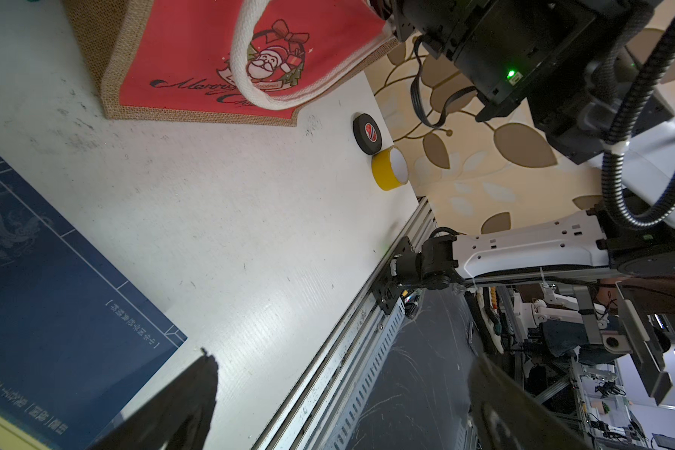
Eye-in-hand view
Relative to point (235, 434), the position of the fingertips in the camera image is higher.
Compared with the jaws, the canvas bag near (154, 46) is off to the left.
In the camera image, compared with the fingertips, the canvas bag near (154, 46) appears higher.
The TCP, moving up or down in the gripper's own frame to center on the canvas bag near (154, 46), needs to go 11.7 centimeters up.
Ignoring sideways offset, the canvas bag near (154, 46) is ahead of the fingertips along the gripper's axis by 18.0 centimeters.
